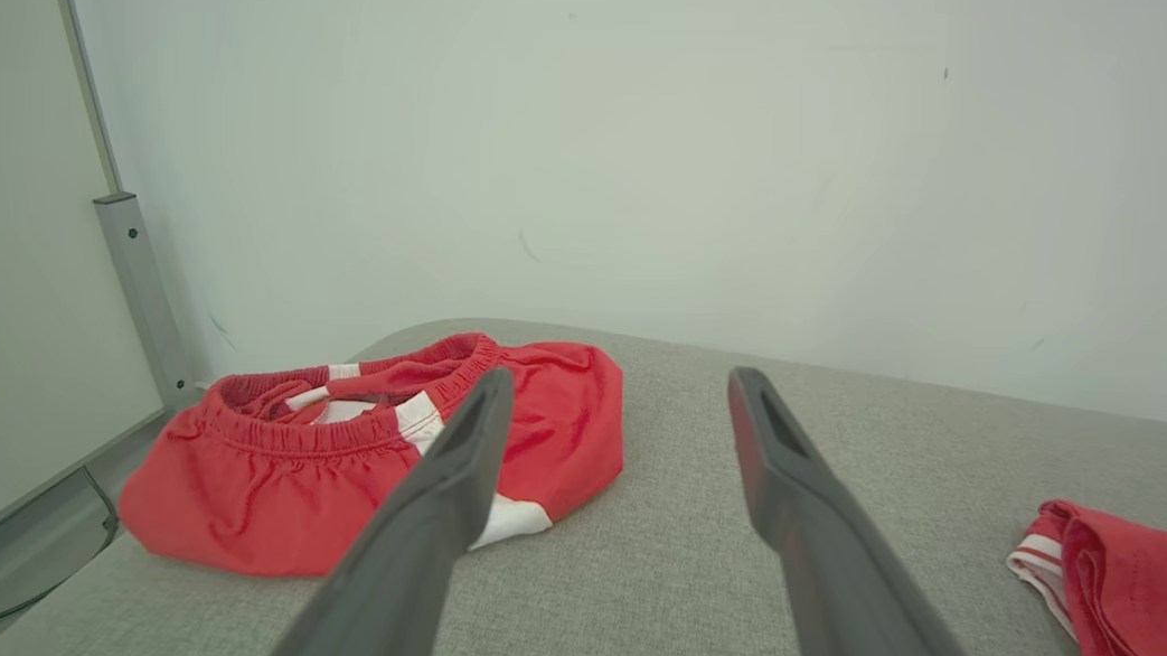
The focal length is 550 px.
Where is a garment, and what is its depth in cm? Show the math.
Pixel: (259, 487)
Opposite edges: (121, 503), (621, 413)
Size in pixels = sqrt((621 - 121)^2 + (503 - 413)^2) = 508 px
True size ≈ 22.4 cm
Distance from the camera = focal length * true size / size in pixels = 550 * 22.4 / 508 = 24.3 cm
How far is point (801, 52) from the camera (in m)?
0.470
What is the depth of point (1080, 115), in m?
0.451
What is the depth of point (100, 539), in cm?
61.2
